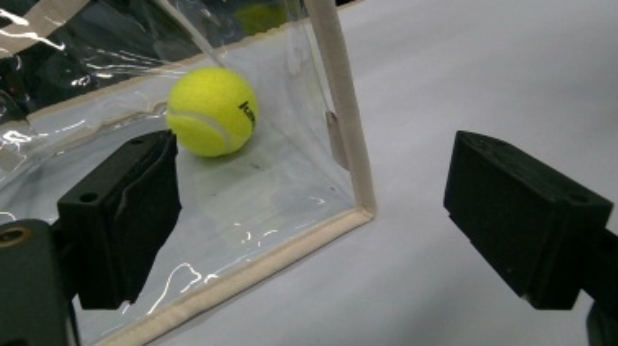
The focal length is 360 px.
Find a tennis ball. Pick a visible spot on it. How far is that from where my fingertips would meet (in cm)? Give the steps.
Where the fingertips would meet: pixel (319, 156), depth ≈ 11.2 cm
Tennis ball: pixel (211, 113), depth ≈ 24.6 cm
Ahead = object depth - fingertip depth = 24.6 - 11.2 = 13.4 cm
Right of the fingertips ≈ -6.3 cm
Down from the fingertips ≈ -2.8 cm
Straight-line distance = √(ahead² + right² + down²) = √(13.4² + (-6.3)² + (-2.8)²) = 15.1 cm
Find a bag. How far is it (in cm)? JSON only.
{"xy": [77, 31], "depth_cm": 34.4}
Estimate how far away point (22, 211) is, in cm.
26.4
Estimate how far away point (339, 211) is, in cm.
20.9
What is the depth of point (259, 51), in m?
0.455
